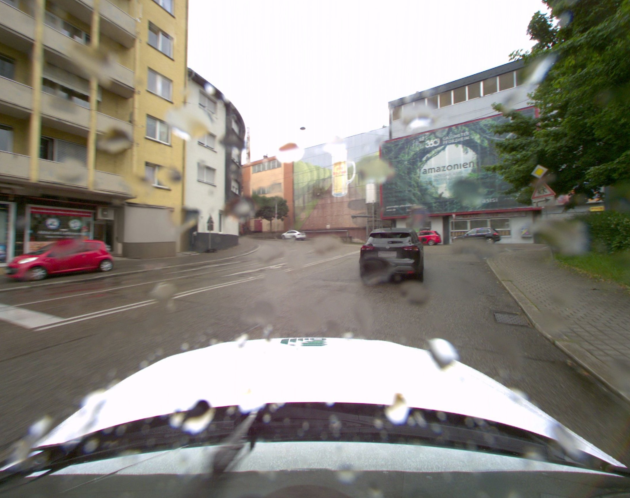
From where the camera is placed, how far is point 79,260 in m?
11.3

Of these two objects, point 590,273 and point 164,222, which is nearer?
point 590,273

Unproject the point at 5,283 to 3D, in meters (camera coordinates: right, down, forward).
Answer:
(-11.37, 1.26, 9.76)

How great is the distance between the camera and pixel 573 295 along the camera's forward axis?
20.3 ft

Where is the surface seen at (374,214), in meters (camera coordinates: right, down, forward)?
(9.00, -5.26, 43.62)

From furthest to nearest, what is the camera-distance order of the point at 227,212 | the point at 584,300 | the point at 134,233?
1. the point at 227,212
2. the point at 134,233
3. the point at 584,300

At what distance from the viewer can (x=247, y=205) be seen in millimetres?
52237

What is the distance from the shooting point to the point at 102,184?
1331 centimetres

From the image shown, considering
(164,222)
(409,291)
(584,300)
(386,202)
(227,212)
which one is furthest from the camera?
(386,202)

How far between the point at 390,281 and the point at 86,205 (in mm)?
14904

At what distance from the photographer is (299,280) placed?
8917 mm

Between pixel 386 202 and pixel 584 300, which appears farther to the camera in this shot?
pixel 386 202

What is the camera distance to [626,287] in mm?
6519

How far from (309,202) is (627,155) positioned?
48317 millimetres

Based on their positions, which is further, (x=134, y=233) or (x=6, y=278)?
(x=134, y=233)

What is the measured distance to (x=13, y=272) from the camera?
993 cm

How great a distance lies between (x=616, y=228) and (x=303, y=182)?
47807 mm

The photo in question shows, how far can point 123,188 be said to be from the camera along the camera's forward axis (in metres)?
14.2

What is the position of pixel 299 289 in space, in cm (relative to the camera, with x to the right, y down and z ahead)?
(-43, 104, 746)

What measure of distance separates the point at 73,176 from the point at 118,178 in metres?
1.99

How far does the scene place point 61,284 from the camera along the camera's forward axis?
10150mm

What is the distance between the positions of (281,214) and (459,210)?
1149 inches

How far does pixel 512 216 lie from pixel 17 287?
36981 mm
